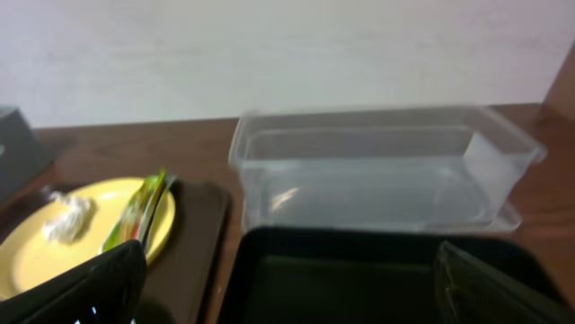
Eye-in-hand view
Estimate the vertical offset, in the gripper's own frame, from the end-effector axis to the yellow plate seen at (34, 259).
0.16 m down.
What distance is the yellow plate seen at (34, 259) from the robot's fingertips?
Approximately 0.36 m.
